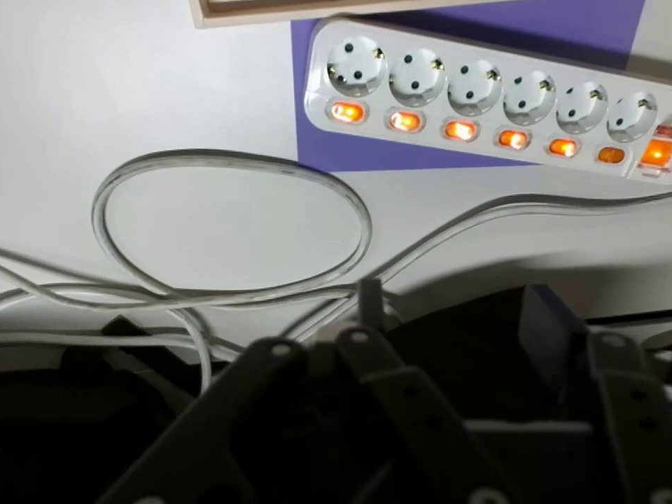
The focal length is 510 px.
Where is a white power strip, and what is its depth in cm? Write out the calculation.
Pixel: (406, 86)
Edges: (505, 157), (522, 54)
Size in the image = sqrt((522 - 505)**2 + (157 - 54)**2) = 104 px
Real size ~ 7.4 cm
Depth = focal length * real size / size in the image = 510 * 7.4 / 104 = 36.3 cm
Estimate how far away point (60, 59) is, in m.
0.35
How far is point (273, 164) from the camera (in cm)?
40.0
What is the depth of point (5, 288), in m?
0.43
